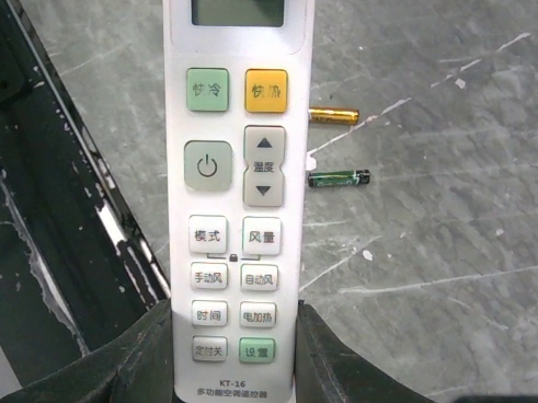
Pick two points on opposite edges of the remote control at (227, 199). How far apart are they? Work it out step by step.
True size: about 3.5 cm
Edge pixels: (168, 199), (304, 199)
Size in the image = 304 - 168 = 136 px
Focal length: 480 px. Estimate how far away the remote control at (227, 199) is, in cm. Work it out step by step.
Depth = focal length * true size / size in the image = 480 * 3.5 / 136 = 12.4 cm
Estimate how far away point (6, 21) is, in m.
0.355
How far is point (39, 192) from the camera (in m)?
0.347
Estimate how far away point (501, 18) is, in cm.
34.3
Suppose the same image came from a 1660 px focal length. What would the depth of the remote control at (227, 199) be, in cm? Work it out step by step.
Depth = focal length * true size / size in the image = 1660 * 3.5 / 136 = 42.7 cm
